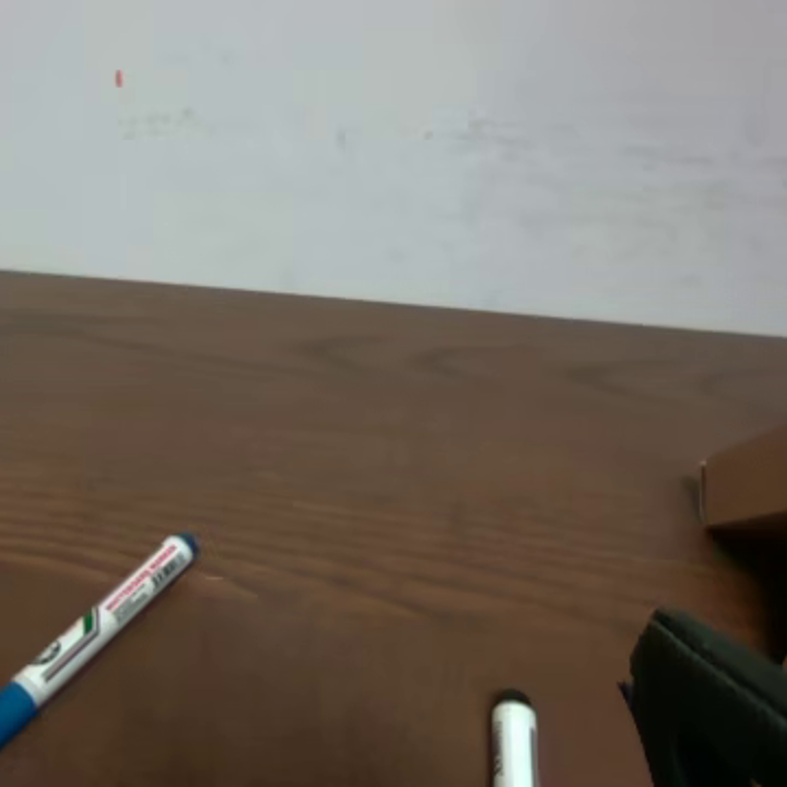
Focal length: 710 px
If I stand where the camera is, which way do I move my hand to go from the whiteboard marker at pixel x=514, y=713 to the blue marker at pixel x=62, y=659, left or right?
[A] left
[B] right
A
If the wrist camera rolled 180 degrees about its lens axis, on which side of the whiteboard marker at pixel x=514, y=713 would the blue marker at pixel x=62, y=659 appear, left or right?
[A] left
[B] right
B
